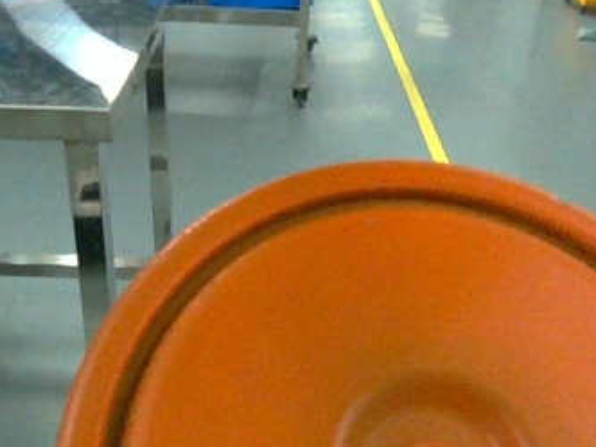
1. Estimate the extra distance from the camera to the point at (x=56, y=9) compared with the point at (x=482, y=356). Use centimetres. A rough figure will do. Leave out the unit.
105
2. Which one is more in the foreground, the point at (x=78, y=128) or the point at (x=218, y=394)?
point at (x=218, y=394)
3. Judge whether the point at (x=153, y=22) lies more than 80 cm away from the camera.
Yes.
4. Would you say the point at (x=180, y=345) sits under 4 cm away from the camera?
No.
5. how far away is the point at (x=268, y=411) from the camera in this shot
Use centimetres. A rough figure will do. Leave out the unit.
9
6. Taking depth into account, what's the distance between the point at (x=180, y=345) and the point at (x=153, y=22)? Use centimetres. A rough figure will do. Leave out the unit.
108
